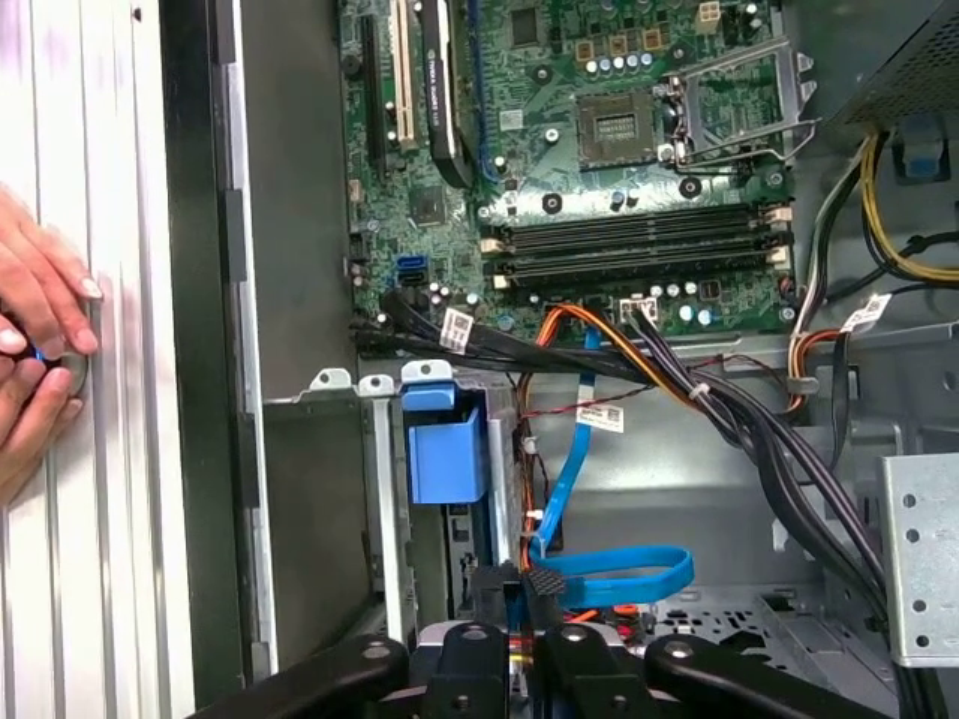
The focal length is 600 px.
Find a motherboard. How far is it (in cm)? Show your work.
Location: (588, 153)
Opposite edges: (348, 169), (787, 169)
Apparent size = 787 − 348 = 439 px
Physical size ≈ 25.0 cm
Depth = focal length × physical size / apparent size = 600 × 25.0 / 439 = 34.2 cm
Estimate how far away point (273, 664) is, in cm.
20.0
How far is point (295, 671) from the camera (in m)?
0.103
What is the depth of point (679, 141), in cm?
32.5
